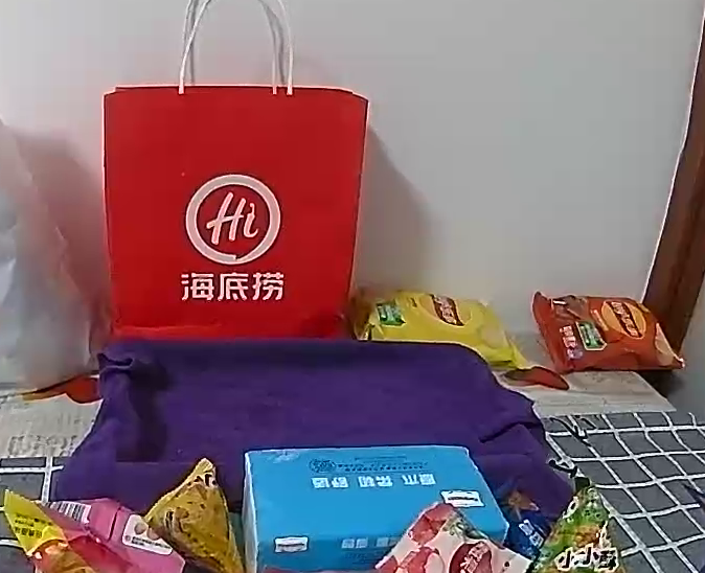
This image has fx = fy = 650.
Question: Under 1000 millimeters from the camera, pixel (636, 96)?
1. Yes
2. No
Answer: 1

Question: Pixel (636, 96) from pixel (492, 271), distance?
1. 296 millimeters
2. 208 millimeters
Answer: 1

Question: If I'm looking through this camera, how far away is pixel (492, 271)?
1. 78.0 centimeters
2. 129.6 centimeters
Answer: 1

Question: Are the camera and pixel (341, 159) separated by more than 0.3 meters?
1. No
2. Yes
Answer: 2

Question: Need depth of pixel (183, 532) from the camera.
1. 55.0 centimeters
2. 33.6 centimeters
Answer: 2

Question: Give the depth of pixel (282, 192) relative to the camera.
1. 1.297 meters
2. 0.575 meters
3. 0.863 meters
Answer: 2

